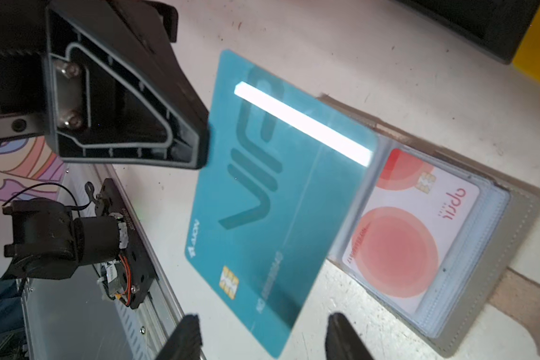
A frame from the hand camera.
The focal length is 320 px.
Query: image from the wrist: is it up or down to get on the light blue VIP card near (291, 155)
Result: up
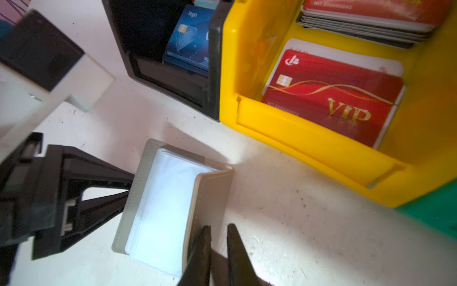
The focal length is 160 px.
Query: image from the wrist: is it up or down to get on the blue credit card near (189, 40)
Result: up
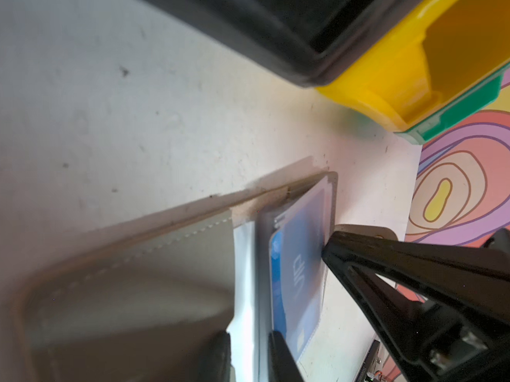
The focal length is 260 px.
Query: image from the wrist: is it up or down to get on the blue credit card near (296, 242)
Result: up
